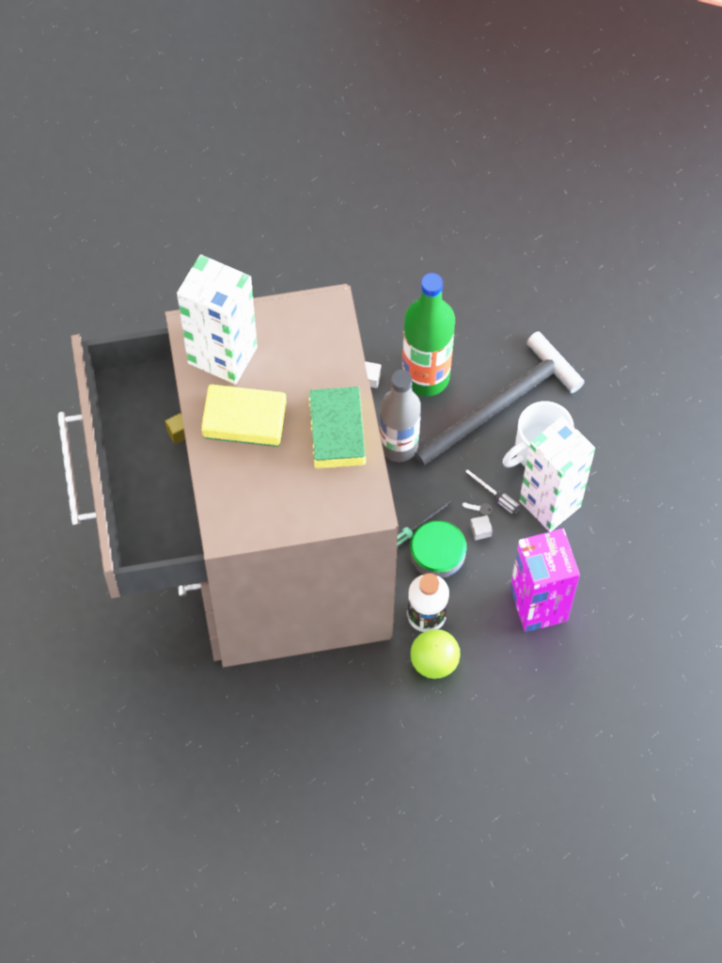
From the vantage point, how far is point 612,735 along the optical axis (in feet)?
10.372

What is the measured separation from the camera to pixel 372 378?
11.055 ft

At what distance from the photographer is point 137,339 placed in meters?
2.976

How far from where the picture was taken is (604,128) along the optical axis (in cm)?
359.3

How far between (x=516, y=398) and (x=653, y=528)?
0.982 ft

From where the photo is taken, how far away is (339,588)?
299.0 centimetres

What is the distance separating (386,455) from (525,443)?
22.3 centimetres

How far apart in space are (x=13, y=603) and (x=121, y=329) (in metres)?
0.492

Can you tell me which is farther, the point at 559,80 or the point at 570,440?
the point at 559,80

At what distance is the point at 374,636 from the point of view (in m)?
3.197

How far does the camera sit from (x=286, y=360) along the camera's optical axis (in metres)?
2.927

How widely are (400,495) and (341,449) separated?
1.606ft

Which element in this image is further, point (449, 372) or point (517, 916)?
point (449, 372)

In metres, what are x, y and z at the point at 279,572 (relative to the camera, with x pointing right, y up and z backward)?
(-0.110, -0.123, -2.895)

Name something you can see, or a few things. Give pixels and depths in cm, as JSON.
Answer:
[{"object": "box", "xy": [544, 580], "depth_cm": 305.6}]

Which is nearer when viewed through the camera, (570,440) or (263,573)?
(263,573)

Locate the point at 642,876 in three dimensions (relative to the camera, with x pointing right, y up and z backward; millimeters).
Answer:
(406, -570, -3076)

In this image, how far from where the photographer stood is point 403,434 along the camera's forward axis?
3.248 metres
